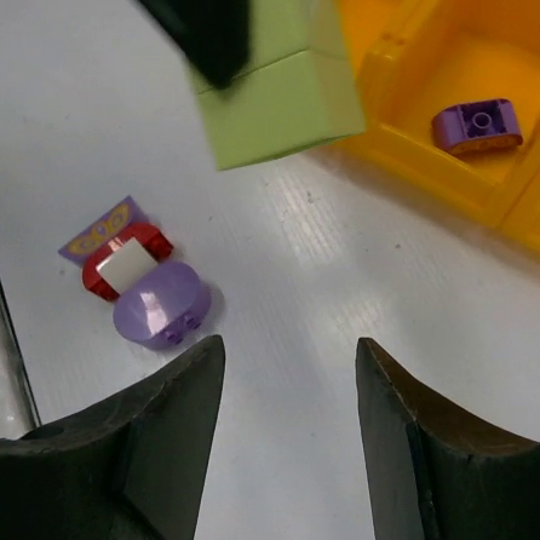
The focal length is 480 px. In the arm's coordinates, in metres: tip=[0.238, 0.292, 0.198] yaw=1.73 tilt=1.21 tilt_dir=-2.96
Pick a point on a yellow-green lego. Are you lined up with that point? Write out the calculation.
Yellow-green lego: at (291, 102)
Going straight down, the gripper lands at: (315, 403)
Error right in the picture ≈ 0.006 m (measured in the arm's xy plane; from this camera angle, the point appears left of the landing spot)
Error up in the picture ≈ 0.043 m
Picture right, in the arm's axes = (cos(yaw), sin(yaw)) = (cos(1.73), sin(1.73)) = (-0.159, 0.987)
Picture up, in the arm's axes = (-sin(yaw), cos(yaw)) = (-0.987, -0.159)
Move = error right * picture right + error up * picture up = 0.006 * (-0.159, 0.987) + 0.043 * (-0.987, -0.159) = (-0.043, -0.001) m
New position = tip + move = (0.238, 0.292) + (-0.043, -0.001) = (0.195, 0.291) m
Length of the move = sqrt((-0.043)^2 + (-0.001)^2) = 0.043 m
Lined up (within 0.02 m)? 0.043 >= 0.02, so no
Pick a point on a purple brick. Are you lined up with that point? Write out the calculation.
Purple brick: at (480, 126)
Going straight down, the gripper lands at: (315, 403)
Error right in the picture ≈ 0.122 m
Error up in the picture ≈ 0.192 m
Picture right, in the arm's axes = (cos(yaw), sin(yaw)) = (cos(1.73), sin(1.73)) = (-0.159, 0.987)
Picture up, in the arm's axes = (-sin(yaw), cos(yaw)) = (-0.987, -0.159)
Move = error right * picture right + error up * picture up = 0.122 * (-0.159, 0.987) + 0.192 * (-0.987, -0.159) = (-0.209, 0.090) m
New position = tip + move = (0.238, 0.292) + (-0.209, 0.090) = (0.029, 0.382) m
Length of the move = sqrt((-0.209)^2 + 0.090^2) = 0.228 m
Lined up (within 0.02 m)? 0.228 >= 0.02, so no
